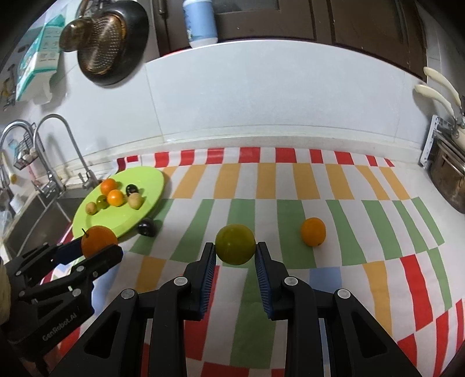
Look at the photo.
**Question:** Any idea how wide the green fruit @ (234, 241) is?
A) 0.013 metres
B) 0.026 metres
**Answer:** B) 0.026 metres

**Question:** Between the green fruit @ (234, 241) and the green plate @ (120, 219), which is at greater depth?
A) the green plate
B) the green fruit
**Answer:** A) the green plate

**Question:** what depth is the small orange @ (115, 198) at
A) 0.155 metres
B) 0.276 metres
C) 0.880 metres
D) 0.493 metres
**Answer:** B) 0.276 metres

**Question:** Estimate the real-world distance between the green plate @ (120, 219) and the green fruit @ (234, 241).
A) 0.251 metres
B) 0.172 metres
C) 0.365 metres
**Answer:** A) 0.251 metres

